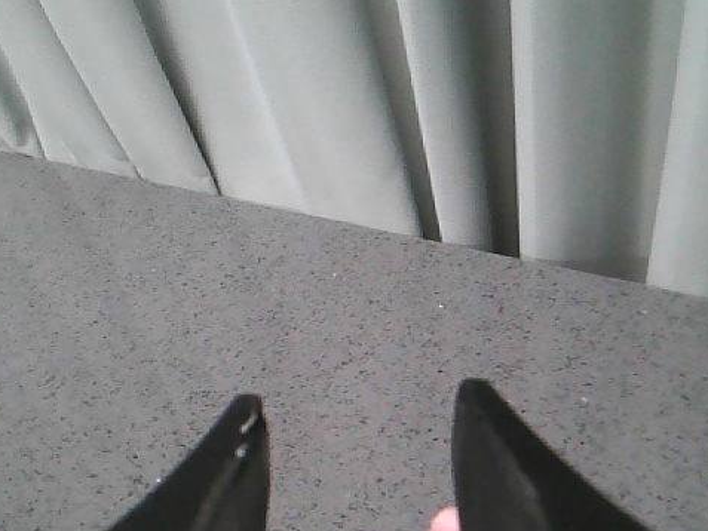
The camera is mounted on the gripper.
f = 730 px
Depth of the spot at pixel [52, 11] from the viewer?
About 22.4 inches.
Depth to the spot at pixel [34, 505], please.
It's about 16.4 inches away.
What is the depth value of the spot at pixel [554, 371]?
The spot at pixel [554, 371] sits about 16.5 inches away.
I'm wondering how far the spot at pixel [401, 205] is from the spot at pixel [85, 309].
Just about 9.6 inches.
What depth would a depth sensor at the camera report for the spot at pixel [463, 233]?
20.5 inches.
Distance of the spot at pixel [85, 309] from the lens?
About 21.2 inches.
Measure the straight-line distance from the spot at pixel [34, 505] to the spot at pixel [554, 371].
approx 11.9 inches
